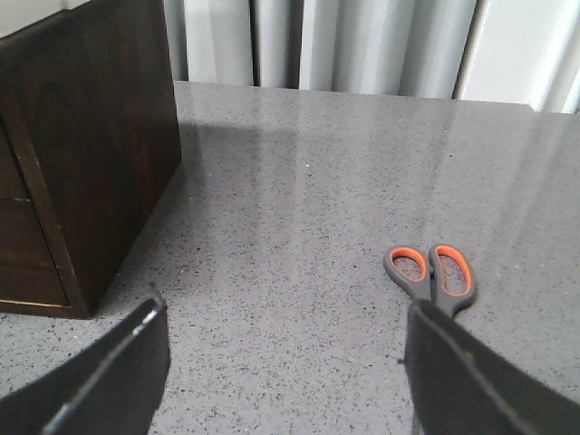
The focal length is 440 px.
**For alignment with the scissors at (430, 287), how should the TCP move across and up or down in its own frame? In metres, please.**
right 0.120 metres and down 0.127 metres

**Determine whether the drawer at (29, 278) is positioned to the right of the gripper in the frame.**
nope

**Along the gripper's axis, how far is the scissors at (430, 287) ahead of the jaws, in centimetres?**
23.2 centimetres

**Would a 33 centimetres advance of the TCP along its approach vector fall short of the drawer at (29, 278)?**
nope

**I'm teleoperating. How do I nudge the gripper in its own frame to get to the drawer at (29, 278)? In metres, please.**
left 0.188 metres, down 0.090 metres and forward 0.189 metres

